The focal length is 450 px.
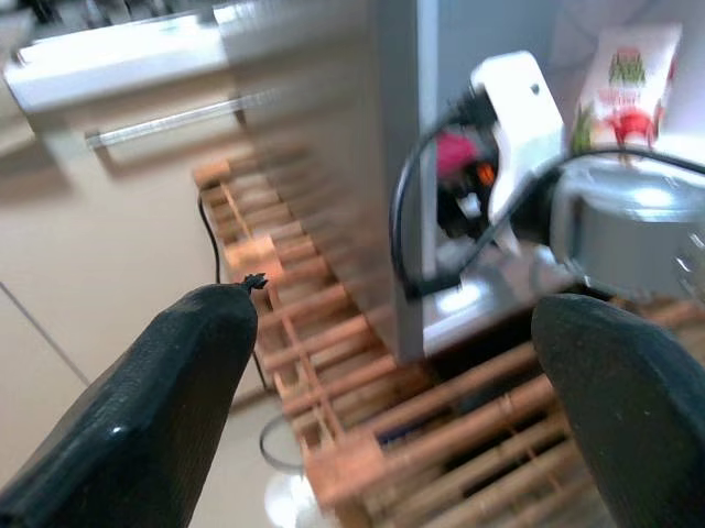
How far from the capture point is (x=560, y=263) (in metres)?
0.26

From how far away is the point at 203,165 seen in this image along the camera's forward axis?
643mm

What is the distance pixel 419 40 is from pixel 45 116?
519 mm

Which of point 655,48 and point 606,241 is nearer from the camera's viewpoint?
point 606,241

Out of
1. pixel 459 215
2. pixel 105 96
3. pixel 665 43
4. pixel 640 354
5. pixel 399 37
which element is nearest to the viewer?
pixel 640 354

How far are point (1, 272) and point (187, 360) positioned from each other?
2.332 ft

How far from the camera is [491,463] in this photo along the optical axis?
1.543 ft

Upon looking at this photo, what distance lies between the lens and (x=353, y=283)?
0.39 meters

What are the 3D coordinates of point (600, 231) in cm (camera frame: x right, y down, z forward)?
(12.2, -1.5, 22.4)

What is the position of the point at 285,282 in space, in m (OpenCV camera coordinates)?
(-0.070, 0.020, 0.442)

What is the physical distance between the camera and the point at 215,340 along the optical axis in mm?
76

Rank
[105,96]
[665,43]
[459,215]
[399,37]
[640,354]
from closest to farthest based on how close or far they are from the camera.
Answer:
1. [640,354]
2. [399,37]
3. [459,215]
4. [665,43]
5. [105,96]

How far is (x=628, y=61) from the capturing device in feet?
1.37

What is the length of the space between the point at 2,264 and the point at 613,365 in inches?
29.27

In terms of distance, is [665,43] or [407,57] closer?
[407,57]

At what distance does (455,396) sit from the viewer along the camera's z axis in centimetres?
32.5

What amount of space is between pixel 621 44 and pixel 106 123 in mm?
579

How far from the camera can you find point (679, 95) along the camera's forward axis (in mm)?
445

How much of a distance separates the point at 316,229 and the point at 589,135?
11.38 inches

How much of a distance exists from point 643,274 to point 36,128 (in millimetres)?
628

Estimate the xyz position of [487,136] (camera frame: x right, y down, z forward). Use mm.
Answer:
(76, -73, 262)

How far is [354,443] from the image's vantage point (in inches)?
11.82

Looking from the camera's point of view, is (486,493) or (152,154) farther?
(152,154)
